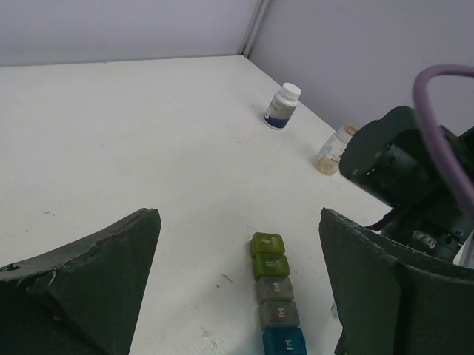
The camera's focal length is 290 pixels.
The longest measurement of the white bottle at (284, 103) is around 0.094 m.
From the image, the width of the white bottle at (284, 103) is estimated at 0.049 m.
